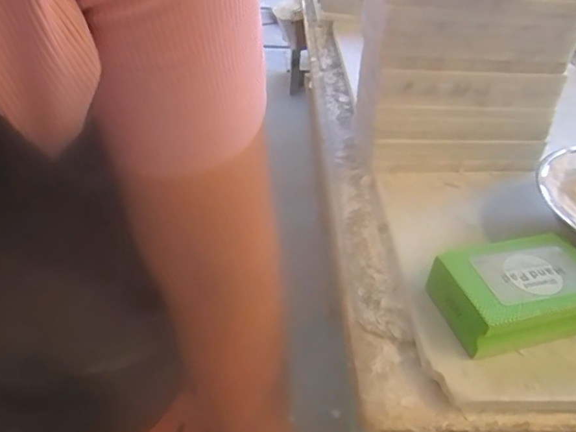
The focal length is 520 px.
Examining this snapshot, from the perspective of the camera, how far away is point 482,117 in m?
0.421

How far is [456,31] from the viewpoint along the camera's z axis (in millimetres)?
373

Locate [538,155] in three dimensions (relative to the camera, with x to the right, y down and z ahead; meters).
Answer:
(0.214, -0.052, 0.439)

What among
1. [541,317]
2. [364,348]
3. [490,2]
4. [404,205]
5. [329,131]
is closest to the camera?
[541,317]

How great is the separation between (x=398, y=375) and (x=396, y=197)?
0.157 meters

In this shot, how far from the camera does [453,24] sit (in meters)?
0.369

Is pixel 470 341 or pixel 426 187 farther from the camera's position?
pixel 426 187

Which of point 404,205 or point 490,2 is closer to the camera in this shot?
point 490,2

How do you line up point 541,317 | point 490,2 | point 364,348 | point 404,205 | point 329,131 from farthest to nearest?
1. point 329,131
2. point 404,205
3. point 490,2
4. point 364,348
5. point 541,317

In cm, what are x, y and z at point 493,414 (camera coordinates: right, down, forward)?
(11.3, 10.9, 28.2)

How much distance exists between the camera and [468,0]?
0.354 meters

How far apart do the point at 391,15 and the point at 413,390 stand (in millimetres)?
250

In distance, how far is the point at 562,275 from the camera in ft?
1.005

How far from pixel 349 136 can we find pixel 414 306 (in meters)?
0.218

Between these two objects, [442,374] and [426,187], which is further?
[426,187]

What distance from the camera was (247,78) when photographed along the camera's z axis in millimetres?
248

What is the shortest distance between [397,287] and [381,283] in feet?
0.037

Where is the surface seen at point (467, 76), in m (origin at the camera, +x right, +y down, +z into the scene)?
(0.138, -0.107, 0.396)

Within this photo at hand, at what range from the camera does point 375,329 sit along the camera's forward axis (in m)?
0.322

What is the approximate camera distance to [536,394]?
27.7 cm

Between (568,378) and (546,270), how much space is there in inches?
2.43

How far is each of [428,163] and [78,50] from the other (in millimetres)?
315

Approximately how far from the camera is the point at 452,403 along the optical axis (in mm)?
280
